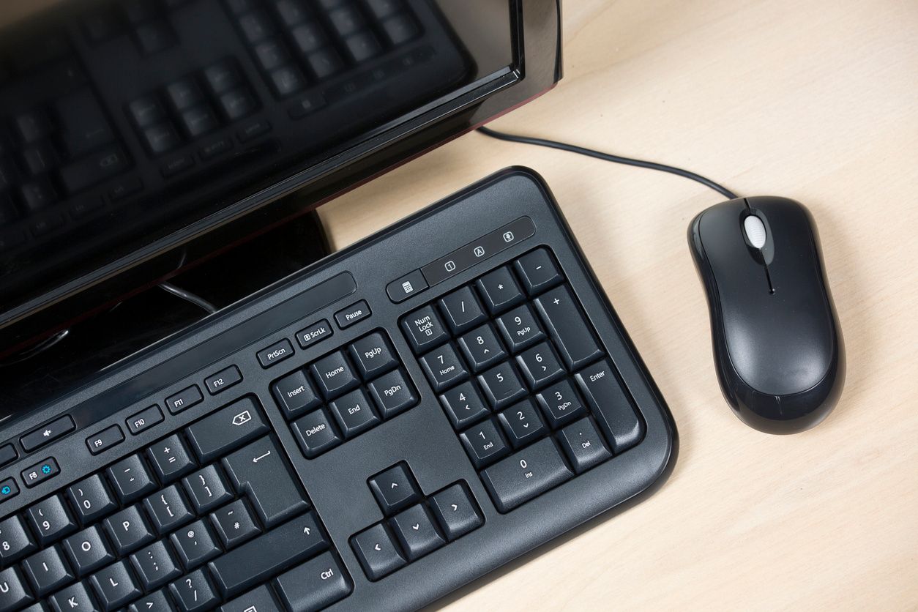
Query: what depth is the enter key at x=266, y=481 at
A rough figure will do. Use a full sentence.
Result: The enter key at x=266, y=481 is at a depth of 52 centimetres.
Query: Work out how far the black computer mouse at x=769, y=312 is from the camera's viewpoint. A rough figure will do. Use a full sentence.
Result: The depth at the black computer mouse at x=769, y=312 is 53 centimetres.
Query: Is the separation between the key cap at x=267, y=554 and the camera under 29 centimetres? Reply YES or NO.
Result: NO
